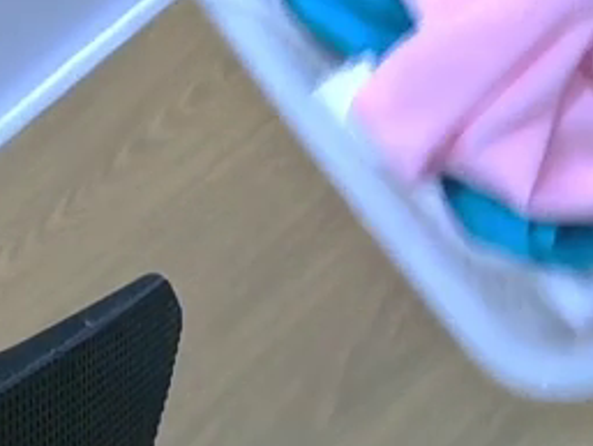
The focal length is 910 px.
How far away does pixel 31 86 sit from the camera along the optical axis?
53.8 cm

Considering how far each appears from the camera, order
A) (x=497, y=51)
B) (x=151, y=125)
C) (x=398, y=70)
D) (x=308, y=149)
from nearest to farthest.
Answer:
1. (x=497, y=51)
2. (x=398, y=70)
3. (x=308, y=149)
4. (x=151, y=125)

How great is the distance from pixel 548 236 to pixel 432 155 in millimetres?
49

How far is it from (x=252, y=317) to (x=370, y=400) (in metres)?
0.07

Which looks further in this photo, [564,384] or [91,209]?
[91,209]

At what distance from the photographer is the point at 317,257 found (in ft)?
1.44

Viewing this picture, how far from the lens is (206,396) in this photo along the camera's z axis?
1.455 ft

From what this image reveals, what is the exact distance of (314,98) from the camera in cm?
33.5

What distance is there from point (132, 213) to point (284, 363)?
120 millimetres

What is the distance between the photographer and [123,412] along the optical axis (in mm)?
134

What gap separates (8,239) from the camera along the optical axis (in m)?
0.52

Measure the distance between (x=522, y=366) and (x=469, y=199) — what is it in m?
0.06

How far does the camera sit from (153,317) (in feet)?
0.48

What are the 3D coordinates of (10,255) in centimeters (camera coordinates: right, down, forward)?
(-14.8, 1.6, 51.6)

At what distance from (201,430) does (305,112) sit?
0.581 ft

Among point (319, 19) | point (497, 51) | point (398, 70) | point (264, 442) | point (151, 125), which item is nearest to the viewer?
point (497, 51)

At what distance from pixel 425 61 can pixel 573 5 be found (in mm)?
53

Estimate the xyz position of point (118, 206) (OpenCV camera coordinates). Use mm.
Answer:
(-90, -9, 495)

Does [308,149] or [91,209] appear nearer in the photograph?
[308,149]

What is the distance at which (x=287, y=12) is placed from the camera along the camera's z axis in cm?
36.0

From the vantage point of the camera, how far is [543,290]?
330 mm

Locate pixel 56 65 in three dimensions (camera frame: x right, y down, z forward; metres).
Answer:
(-0.132, -0.088, 0.535)

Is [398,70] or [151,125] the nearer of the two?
[398,70]
